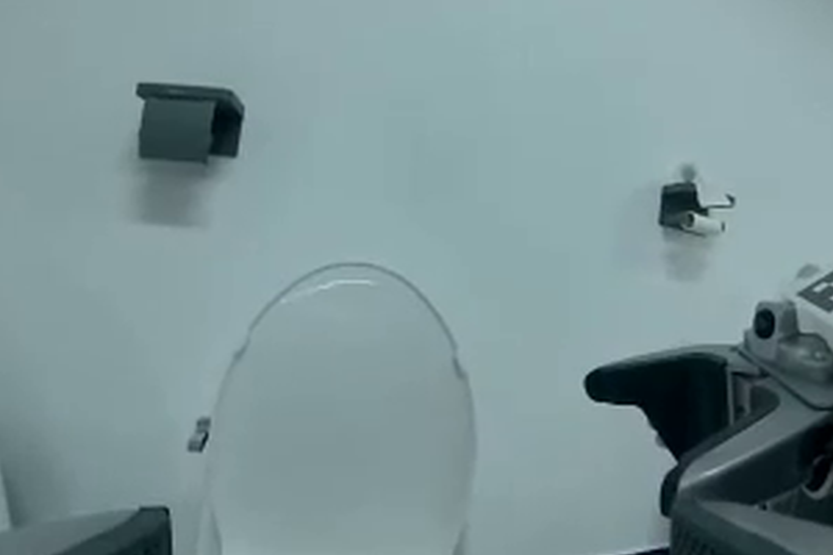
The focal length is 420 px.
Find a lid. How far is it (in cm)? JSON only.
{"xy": [342, 434], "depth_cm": 53.2}
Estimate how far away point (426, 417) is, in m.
0.557
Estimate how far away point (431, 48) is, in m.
0.798
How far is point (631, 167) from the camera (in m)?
0.924
